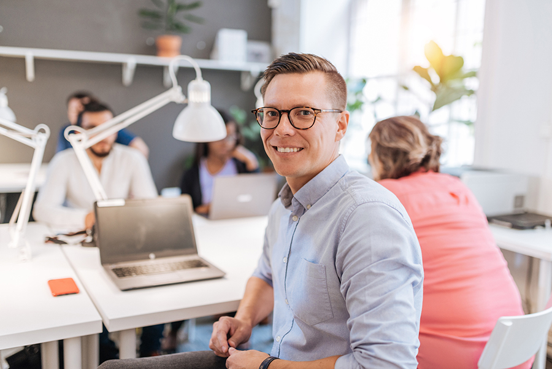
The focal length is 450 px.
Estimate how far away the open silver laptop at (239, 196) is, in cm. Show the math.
Edge pixels: (212, 199), (277, 193)
Real size: about 35.9 cm
Size in the image = sqrt((277 - 212)^2 + (199 - 193)^2) = 65 px
Distance = focal length * real size / size in the image = 450 * 35.9 / 65 = 248.5 cm
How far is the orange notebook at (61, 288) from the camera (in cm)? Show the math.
Edge pixels: (50, 288), (76, 285)
Real size: about 8.4 cm
Size in the image = sqrt((76 - 50)^2 + (288 - 285)^2) = 26 px
Distance = focal length * real size / size in the image = 450 * 8.4 / 26 = 145.4 cm
